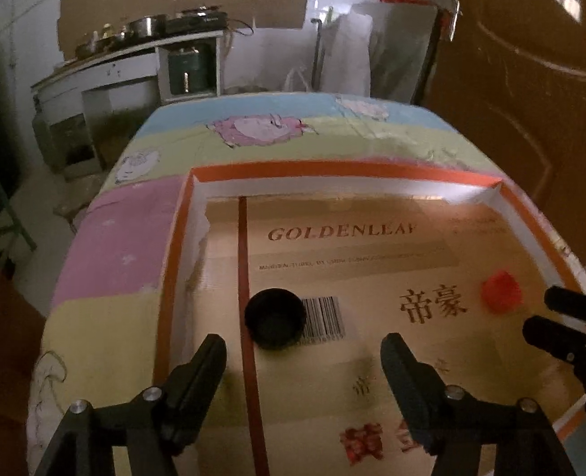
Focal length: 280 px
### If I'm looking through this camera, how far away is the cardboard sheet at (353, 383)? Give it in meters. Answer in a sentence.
The cardboard sheet at (353, 383) sits 0.118 meters from the camera.

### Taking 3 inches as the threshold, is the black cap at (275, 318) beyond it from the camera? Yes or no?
yes

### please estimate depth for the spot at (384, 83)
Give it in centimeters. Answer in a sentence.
From the viewpoint of this photo, the spot at (384, 83) is 130.7 centimeters away.

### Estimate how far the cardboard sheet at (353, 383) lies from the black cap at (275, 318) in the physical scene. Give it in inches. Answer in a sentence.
The cardboard sheet at (353, 383) lies at a distance from the black cap at (275, 318) of about 2.0 inches.

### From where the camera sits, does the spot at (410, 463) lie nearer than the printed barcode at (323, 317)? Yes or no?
yes

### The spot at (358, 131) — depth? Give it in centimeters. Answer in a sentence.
Relative to the camera, the spot at (358, 131) sits at a depth of 33.6 centimeters.

